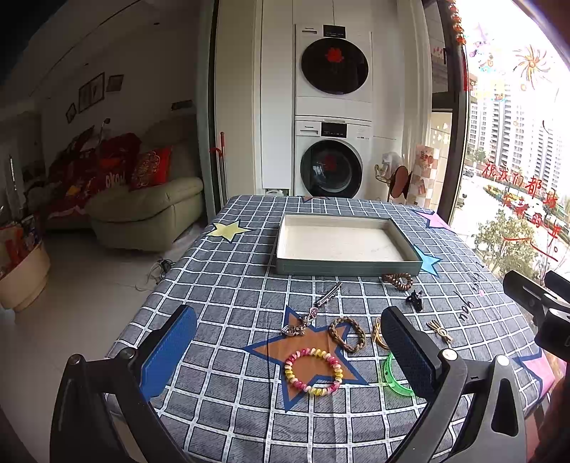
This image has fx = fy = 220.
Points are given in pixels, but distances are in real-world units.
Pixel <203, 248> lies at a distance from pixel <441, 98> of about 171.9cm.
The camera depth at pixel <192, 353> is 25.0cm.
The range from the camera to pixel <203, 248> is 48.1cm.
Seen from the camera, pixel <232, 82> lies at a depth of 109.8cm.
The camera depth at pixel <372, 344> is 26.6cm.
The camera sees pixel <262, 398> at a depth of 20.6cm.
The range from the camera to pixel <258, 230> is 55.6cm.
